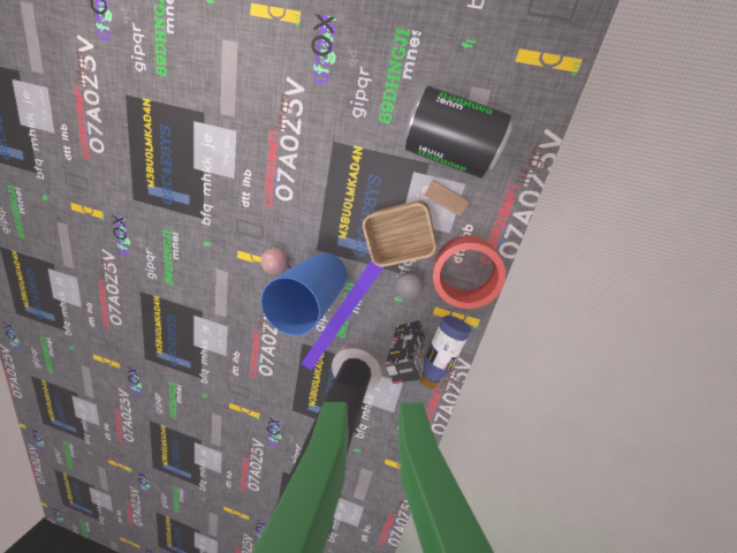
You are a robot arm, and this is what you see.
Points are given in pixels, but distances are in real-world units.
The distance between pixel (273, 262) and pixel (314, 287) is 13.4 cm.
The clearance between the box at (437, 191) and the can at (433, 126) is 2.8 cm.
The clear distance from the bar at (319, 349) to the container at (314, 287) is 1.3 cm.
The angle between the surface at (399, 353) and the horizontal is 90 deg.
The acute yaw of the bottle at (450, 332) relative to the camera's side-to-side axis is 72 deg.
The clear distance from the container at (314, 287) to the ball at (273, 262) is 2.6 cm.
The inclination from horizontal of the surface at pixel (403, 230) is 0 deg.
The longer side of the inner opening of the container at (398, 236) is 8.6 cm.
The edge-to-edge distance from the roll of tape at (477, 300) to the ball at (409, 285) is 1.8 cm.
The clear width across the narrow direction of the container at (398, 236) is 6.9 cm.
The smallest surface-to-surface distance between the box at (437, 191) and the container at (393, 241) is 0.8 cm.
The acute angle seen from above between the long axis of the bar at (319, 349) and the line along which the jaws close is 57 deg.
